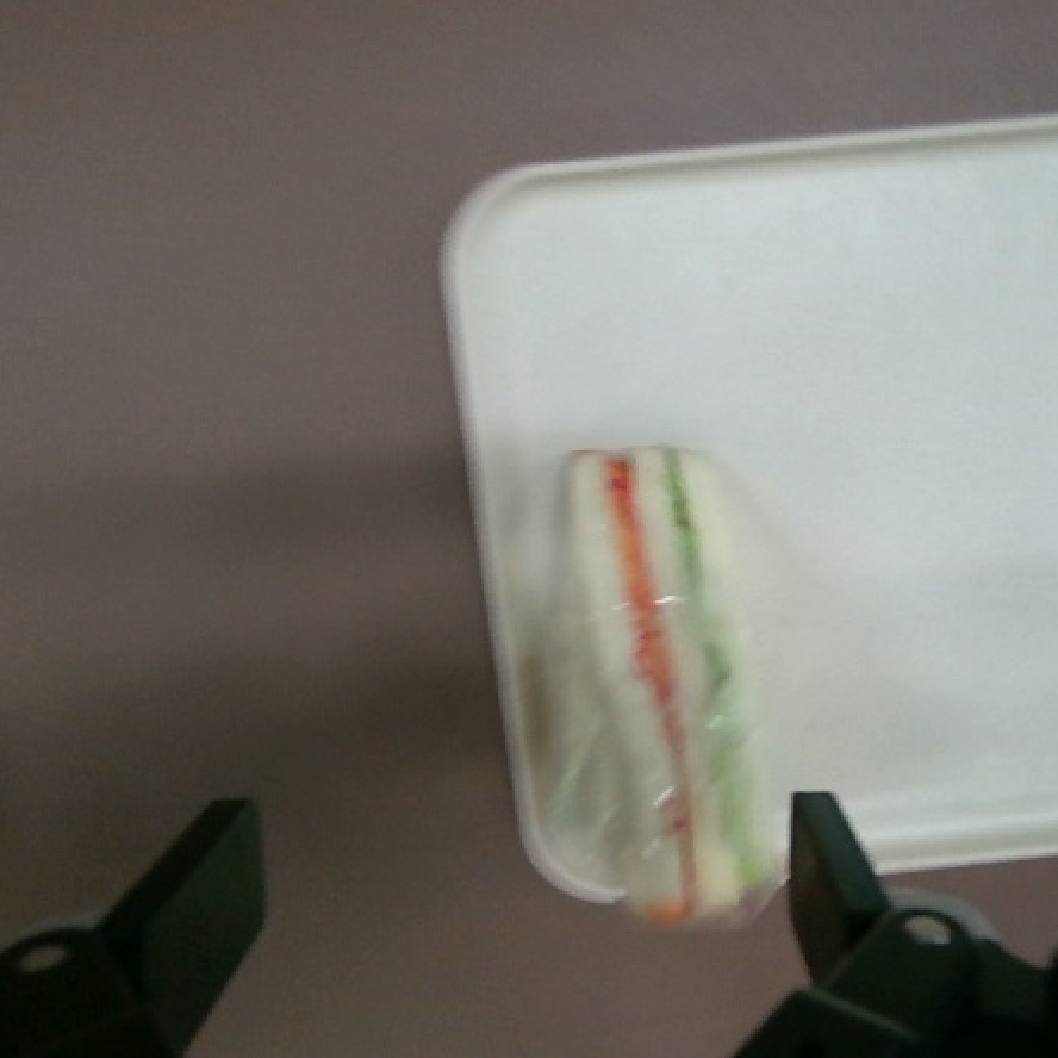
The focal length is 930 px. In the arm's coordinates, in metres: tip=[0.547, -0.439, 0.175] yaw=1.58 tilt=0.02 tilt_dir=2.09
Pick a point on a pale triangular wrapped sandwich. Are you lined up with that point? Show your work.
Pale triangular wrapped sandwich: pixel (666, 673)
Spot straight below the gripper: (606, 606)
Gap right in the picture ≈ 0.018 m
Gap up in the picture ≈ -0.016 m
Picture right, in the arm's axes = (cos(yaw), sin(yaw)) = (cos(1.58), sin(1.58)) = (-0.009, 1.000)
Picture up, in the arm's axes = (-sin(yaw), cos(yaw)) = (-1.000, -0.009)
Move = gap right × picture right + gap up × picture up = 0.018 × (-0.009, 1.000) + (-0.016) × (-1.000, -0.009) = (0.016, 0.018) m
New position = tip + move = (0.547, -0.439) + (0.016, 0.018) = (0.563, -0.421) m
Distance to move = √(0.016² + 0.018²) = 0.024 m
Lined up (within 0.02 m)? 0.024 ≥ 0.02, so no
